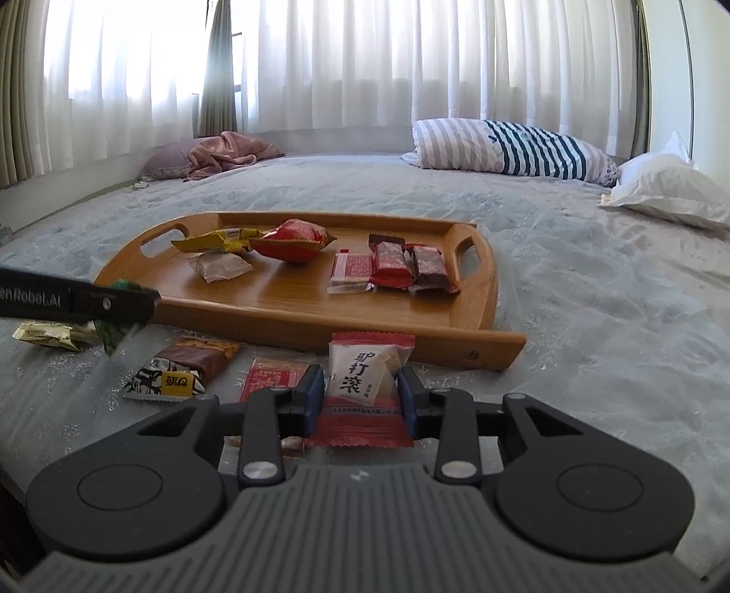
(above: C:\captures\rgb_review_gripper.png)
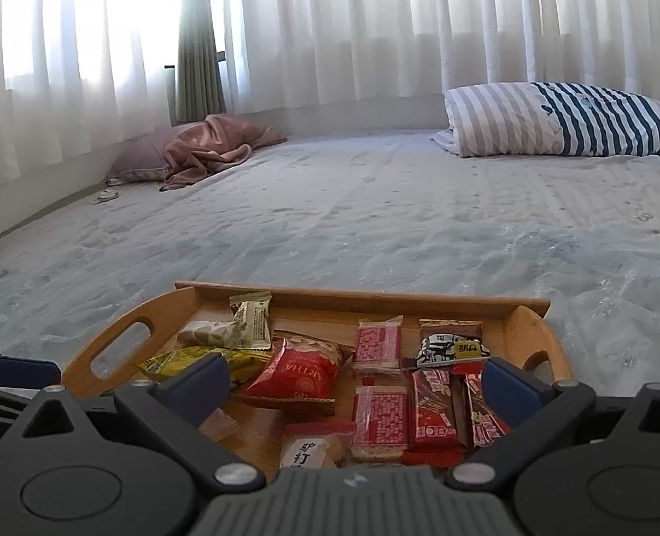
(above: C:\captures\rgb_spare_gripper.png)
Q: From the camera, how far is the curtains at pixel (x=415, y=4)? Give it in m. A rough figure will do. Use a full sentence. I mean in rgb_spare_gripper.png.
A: From the lens, the curtains at pixel (x=415, y=4) are about 1.35 m away.
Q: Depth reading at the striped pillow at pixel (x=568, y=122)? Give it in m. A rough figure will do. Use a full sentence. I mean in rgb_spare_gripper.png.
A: From where the picture was taken, the striped pillow at pixel (x=568, y=122) is about 1.00 m away.
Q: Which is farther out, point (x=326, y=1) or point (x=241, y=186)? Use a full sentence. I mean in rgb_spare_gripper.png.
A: Between point (x=326, y=1) and point (x=241, y=186), the more distant from the lens is point (x=326, y=1).
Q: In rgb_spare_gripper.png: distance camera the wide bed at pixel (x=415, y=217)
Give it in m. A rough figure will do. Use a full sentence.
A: The depth at the wide bed at pixel (x=415, y=217) is 0.62 m.
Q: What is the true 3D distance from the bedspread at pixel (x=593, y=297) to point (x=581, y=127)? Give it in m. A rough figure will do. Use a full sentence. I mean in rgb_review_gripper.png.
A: The bedspread at pixel (x=593, y=297) and point (x=581, y=127) are 1.66 m apart.
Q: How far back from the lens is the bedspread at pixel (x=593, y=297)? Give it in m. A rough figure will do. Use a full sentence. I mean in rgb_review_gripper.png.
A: The camera is separated from the bedspread at pixel (x=593, y=297) by 0.27 m.
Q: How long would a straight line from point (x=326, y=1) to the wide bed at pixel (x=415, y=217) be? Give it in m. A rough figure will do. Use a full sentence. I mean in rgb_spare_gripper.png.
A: The direct distance between point (x=326, y=1) and the wide bed at pixel (x=415, y=217) works out to 1.33 m.
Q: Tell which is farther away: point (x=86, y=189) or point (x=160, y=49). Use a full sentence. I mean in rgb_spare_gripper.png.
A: From the camera's viewpoint, the farther of point (x=86, y=189) and point (x=160, y=49) is point (x=160, y=49).
